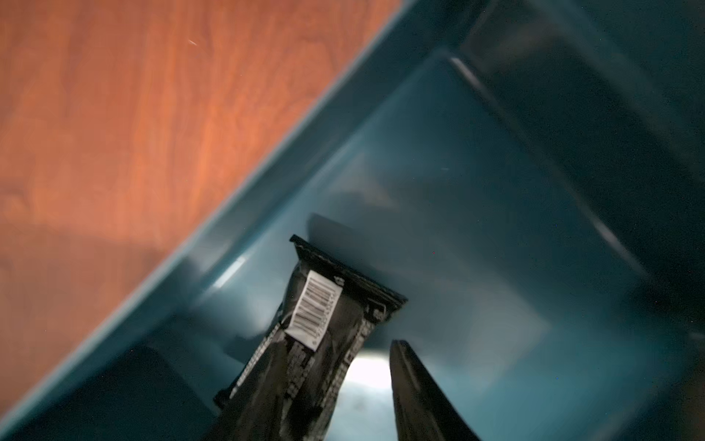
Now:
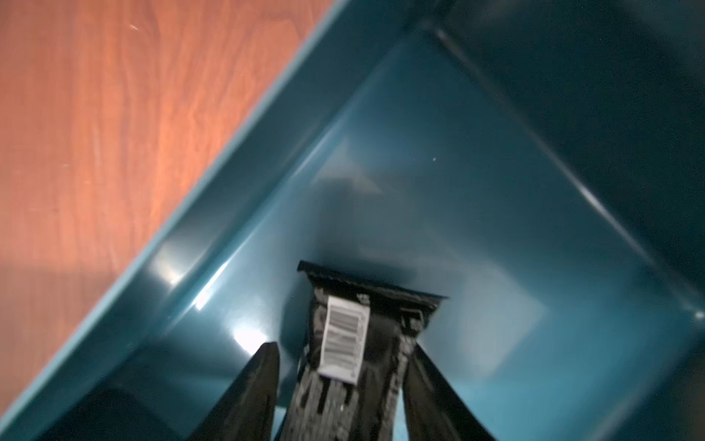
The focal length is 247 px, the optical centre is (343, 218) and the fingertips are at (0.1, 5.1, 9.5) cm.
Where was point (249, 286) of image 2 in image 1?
[266, 273]
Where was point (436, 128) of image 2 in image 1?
[446, 146]
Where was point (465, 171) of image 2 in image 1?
[470, 186]
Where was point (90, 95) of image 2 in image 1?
[151, 96]
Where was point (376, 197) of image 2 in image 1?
[385, 203]
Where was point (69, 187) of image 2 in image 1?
[126, 171]
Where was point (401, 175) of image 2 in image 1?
[410, 185]
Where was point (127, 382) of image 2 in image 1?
[159, 343]
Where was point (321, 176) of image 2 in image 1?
[339, 180]
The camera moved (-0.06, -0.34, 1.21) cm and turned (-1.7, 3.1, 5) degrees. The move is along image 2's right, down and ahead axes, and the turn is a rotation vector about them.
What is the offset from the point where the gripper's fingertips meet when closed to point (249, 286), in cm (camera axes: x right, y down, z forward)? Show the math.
In image 1: (266, 273)
Lens distortion: small
With the camera's turn undone = (266, 273) rotated by (1.7, -3.1, -5) degrees = (257, 273)
Disparity in y = 273 - 286 = -13 px
Pixels from centre = 273 - 218 = 55 px
Depth = (focal length * move down - pixels from centre * move ahead) / disparity = (247 * (-0.34) - 55 * 1.21) / (-13) = (-83.98 - 66.55) / (-13) = -150.53 / (-13) = 11.6 cm
Right of the camera: about -4.4 cm
Down from the camera: about 3.0 cm
Offset = (right, down, depth) - fingertips = (-4.4, 3.0, 11.6) - (0.1, 5.1, 9.5) = (-4.5, -2.1, 2.1) cm
Between the fingers? no
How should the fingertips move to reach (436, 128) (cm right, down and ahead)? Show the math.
In image 1: (446, 146)
Lens distortion: small
With the camera's turn undone = (446, 146) rotated by (1.7, -3.1, -5) degrees = (425, 131)
Disparity in x = 425 - 436 = -11 px
Pixels from centre = 425 - 343 = 82 px
Depth = (focal length * move right - pixels from centre * move ahead) / disparity = (247 * (-0.06) - 82 * 1.21) / (-11) = (-14.82 - 99.22) / (-11) = -114.04 / (-11) = 10.4 cm
Right of the camera: about 3.9 cm
Down from the camera: about -3.5 cm
Offset = (right, down, depth) - fingertips = (3.9, -3.5, 10.4) - (0.1, 5.1, 9.5) = (3.8, -8.6, 0.9) cm
Between the fingers? no
